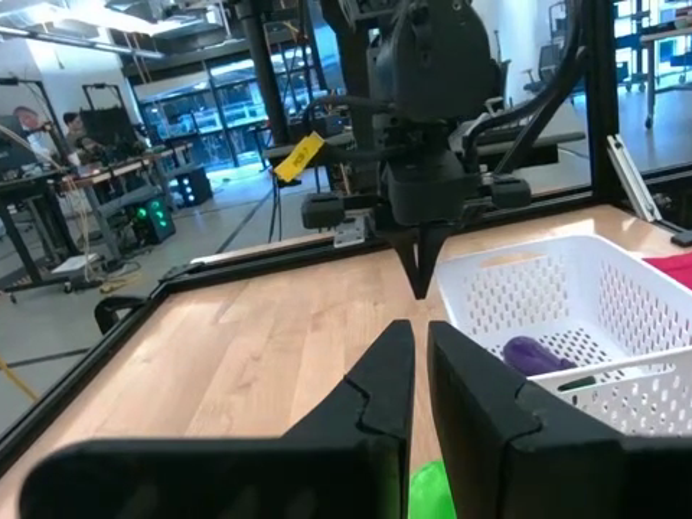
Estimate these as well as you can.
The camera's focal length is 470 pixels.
Can you see whether point (x=26, y=169) or point (x=591, y=434) is farther from the camera?

point (x=26, y=169)

Which is the closer of the two, point (x=551, y=449) or point (x=493, y=387)?

point (x=551, y=449)

am i right that point (x=42, y=353) is further from camera than point (x=77, y=260)
Reply YES or NO.

NO

What is the distance between point (x=551, y=449) and point (x=42, y=353), measured point to point? Report lengths in mm.

3479 millimeters

distance camera point (x=198, y=424)
Report lengths in mm.

425 millimeters

